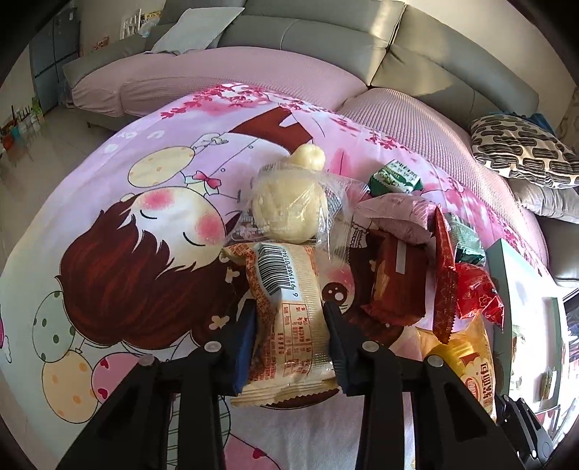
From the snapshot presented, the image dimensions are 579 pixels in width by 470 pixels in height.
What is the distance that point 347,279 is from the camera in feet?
0.549

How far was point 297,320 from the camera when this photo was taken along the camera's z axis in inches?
3.91

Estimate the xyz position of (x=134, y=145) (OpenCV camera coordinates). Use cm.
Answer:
(-17.9, -12.0, 19.1)

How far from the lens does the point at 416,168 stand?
0.273m

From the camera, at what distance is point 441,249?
12.6 cm

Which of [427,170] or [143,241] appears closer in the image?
[143,241]

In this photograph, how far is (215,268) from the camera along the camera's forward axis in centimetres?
15.3

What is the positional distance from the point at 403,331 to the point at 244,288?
0.127 meters

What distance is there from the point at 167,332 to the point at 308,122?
0.295 meters

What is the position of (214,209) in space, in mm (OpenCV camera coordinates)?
(-60, -32, 171)

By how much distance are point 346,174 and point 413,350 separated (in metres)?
0.185

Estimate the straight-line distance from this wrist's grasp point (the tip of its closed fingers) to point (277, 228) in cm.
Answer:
5.5

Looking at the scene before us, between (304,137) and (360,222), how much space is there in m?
0.129

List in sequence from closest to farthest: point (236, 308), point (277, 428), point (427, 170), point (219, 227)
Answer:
point (277, 428) < point (236, 308) < point (219, 227) < point (427, 170)

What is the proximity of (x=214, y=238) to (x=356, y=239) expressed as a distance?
11.8 cm

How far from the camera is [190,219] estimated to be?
0.163 metres

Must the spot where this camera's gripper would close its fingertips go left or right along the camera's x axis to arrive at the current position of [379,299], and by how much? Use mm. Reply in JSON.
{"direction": "right", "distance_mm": 64}

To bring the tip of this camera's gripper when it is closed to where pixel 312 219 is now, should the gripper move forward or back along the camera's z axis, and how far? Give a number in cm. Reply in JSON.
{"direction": "forward", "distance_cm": 2.1}

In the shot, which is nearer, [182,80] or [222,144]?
[222,144]

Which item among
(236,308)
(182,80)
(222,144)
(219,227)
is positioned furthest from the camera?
(182,80)

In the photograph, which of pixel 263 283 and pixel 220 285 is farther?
pixel 220 285

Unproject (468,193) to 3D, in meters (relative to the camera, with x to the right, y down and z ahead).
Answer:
(0.309, -0.096, 0.282)

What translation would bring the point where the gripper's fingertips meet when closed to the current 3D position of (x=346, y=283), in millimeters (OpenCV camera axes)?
(45, -9, 35)

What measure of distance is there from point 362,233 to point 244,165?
12.6 centimetres

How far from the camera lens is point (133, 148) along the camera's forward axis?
0.189 meters

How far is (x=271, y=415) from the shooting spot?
0.350ft

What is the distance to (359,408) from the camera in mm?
116
